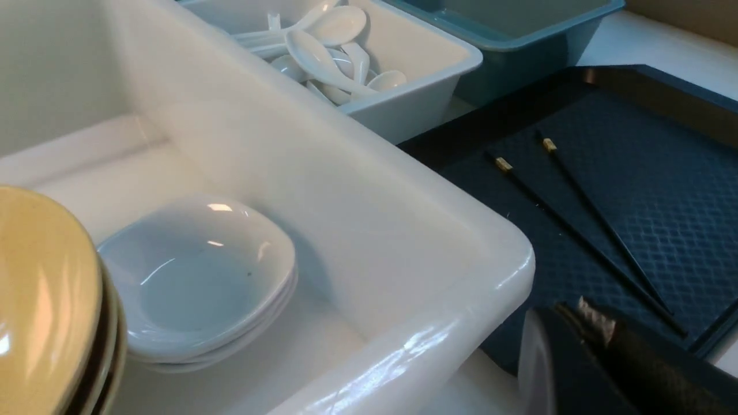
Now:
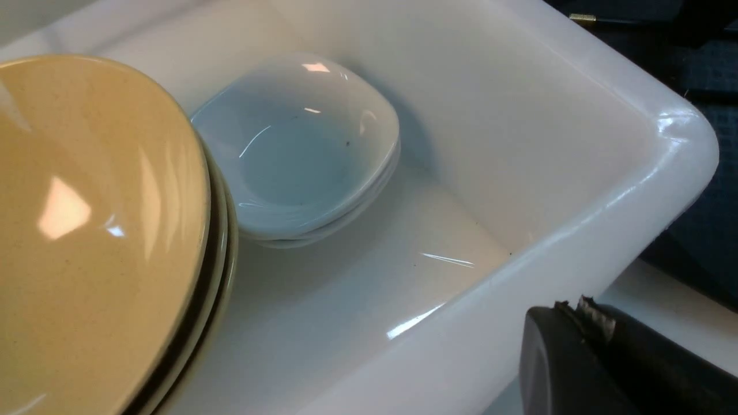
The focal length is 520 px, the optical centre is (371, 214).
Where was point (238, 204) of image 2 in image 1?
[134, 329]
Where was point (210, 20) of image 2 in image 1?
[130, 167]
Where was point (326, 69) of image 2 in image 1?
[229, 208]
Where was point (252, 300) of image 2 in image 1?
out of view
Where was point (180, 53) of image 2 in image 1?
[96, 195]
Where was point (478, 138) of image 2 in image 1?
[361, 264]
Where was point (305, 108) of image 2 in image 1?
[209, 241]
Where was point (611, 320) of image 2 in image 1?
on the gripper
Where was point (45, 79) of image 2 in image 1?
out of view
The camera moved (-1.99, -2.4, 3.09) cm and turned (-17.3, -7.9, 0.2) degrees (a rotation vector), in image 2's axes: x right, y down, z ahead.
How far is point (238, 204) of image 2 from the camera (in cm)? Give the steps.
Match in image 1: (134, 329)
Lens distortion: small
With the camera's turn undone = (134, 329) rotated by (17.3, 7.9, -0.2) degrees = (220, 169)
Disparity in y = 169 − 204 = -35 px
Pixels from centre = 169 − 214 = -45 px
Depth = (focal length × move down − pixels from centre × move ahead) / disparity = (520 × (-2.4) − (-45) × 3.09) / (-35) = (-1248 − (-139.05)) / (-35) = -1108.95 / (-35) = 31.7 cm
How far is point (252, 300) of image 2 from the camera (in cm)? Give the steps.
Match in image 1: out of view, so can't triangulate
Estimated depth ≈ 32.0 cm
